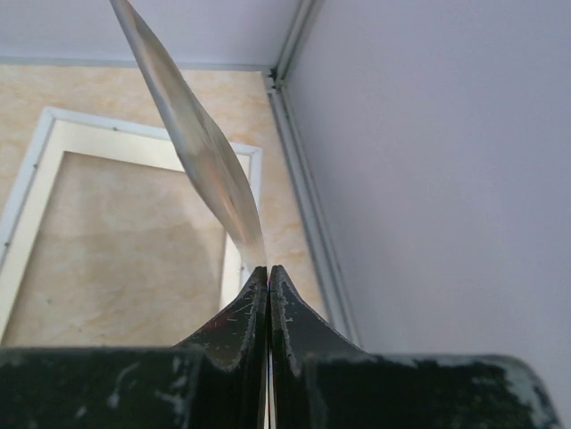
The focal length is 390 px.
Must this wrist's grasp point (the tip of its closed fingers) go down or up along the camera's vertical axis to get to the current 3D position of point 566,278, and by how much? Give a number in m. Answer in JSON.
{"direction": "down", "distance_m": 0.032}

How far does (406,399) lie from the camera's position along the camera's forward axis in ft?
0.10

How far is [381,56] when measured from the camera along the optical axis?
518mm

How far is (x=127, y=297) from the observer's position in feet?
1.72

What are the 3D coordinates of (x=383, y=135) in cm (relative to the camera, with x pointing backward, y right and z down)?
(-53.1, 13.4, -10.8)

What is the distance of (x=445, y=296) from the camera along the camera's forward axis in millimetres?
452

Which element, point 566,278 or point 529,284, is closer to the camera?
point 566,278

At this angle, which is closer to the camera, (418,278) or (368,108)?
(418,278)

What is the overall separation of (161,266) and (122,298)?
0.217 feet

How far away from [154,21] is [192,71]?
108 mm

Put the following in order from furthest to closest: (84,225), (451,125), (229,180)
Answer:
(84,225)
(451,125)
(229,180)

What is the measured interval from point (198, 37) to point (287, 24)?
165mm

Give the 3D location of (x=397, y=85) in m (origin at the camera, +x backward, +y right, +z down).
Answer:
(-0.493, 0.142, -0.164)

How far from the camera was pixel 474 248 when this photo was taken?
1.336 ft

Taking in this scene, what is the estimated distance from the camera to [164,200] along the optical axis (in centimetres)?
59.6

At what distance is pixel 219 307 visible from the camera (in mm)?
555

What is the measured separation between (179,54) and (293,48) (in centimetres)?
21.4

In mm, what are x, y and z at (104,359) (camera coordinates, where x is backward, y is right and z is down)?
(-32, -15, 12)

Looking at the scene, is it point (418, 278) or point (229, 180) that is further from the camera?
point (418, 278)

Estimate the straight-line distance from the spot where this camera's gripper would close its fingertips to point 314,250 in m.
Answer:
0.50

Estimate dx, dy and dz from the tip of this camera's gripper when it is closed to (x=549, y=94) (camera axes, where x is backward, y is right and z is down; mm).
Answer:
(-173, 226, -122)

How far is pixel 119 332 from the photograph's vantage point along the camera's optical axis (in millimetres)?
502

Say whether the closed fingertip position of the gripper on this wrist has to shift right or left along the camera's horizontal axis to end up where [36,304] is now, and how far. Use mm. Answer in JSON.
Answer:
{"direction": "left", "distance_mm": 315}

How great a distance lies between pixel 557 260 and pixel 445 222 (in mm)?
127

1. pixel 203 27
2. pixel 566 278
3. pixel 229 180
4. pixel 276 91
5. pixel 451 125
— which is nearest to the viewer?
pixel 229 180

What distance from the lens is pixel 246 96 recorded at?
0.73 metres

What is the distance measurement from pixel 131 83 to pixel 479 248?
601 millimetres
